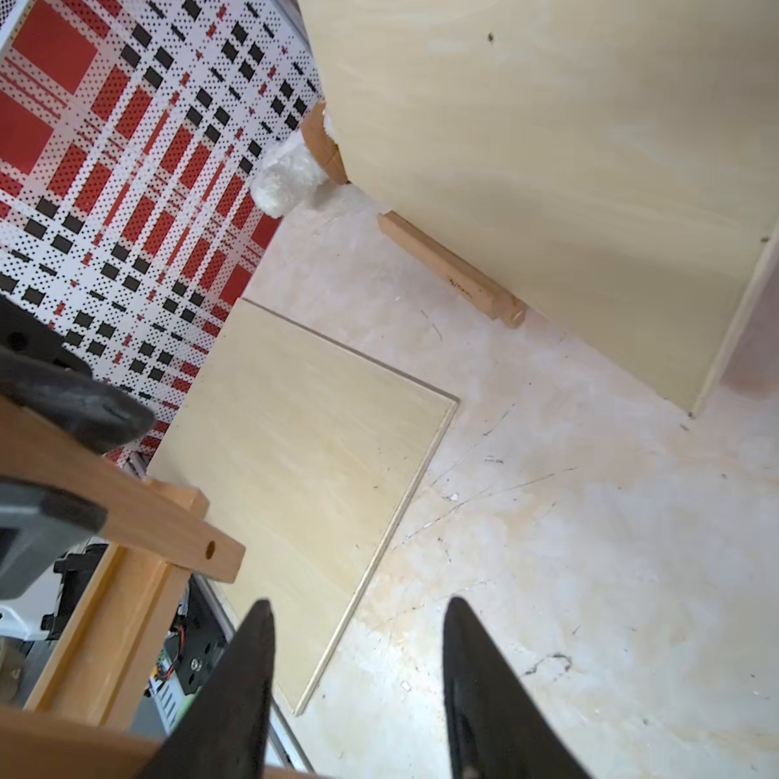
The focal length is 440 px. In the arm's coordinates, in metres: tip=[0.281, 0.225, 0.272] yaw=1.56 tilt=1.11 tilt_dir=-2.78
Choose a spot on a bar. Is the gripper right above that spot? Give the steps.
Bar: pixel (154, 513)
Going straight down, the gripper lands at: (596, 648)
Error right in the image ≈ -0.088 m
Error up in the image ≈ 0.036 m
Image right, in the arm's axes = (cos(yaw), sin(yaw)) = (cos(1.56), sin(1.56)) = (0.011, 1.000)
Image up, in the arm's axes = (-sin(yaw), cos(yaw)) = (-1.000, 0.011)
Move = error right × image right + error up × image up = -0.088 × (0.011, 1.000) + 0.036 × (-1.000, 0.011) = (-0.037, -0.088) m
Target = tip + move = (0.281, 0.225) + (-0.037, -0.088) = (0.244, 0.137) m
Distance to move = √((-0.037)² + (-0.088)²) = 0.095 m
Lined up (within 0.02 m)? 0.095 ≥ 0.02, so no
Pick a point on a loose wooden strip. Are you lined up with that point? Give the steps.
Loose wooden strip: pixel (454, 273)
Going straight down, the gripper lands at: (596, 648)
Error right in the image ≈ -0.036 m
Error up in the image ≈ 0.266 m
Image right, in the arm's axes = (cos(yaw), sin(yaw)) = (cos(1.56), sin(1.56)) = (0.011, 1.000)
Image up, in the arm's axes = (-sin(yaw), cos(yaw)) = (-1.000, 0.011)
Move = error right × image right + error up × image up = -0.036 × (0.011, 1.000) + 0.266 × (-1.000, 0.011) = (-0.266, -0.033) m
Target = tip + move = (0.281, 0.225) + (-0.266, -0.033) = (0.015, 0.192) m
Distance to move = √((-0.266)² + (-0.033)²) = 0.268 m
Lined up (within 0.02 m)? 0.268 ≥ 0.02, so no
